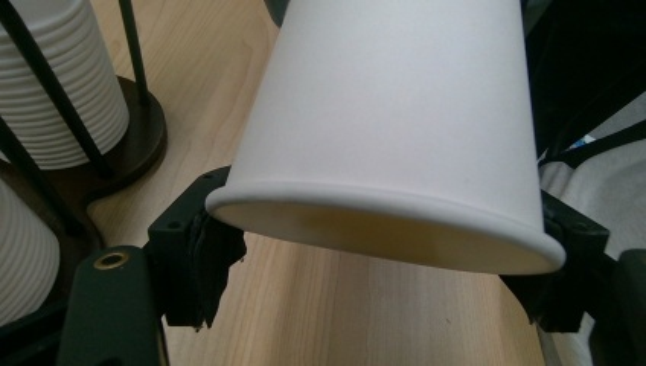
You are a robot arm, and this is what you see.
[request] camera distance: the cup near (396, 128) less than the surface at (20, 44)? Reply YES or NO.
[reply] YES.
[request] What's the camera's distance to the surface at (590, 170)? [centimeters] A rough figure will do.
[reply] 27 cm.
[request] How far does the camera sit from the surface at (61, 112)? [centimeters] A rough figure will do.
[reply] 15 cm.
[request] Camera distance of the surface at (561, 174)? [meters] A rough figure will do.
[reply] 0.28 m.
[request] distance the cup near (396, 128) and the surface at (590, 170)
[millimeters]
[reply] 299 mm.
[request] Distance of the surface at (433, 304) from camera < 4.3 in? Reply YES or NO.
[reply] NO.
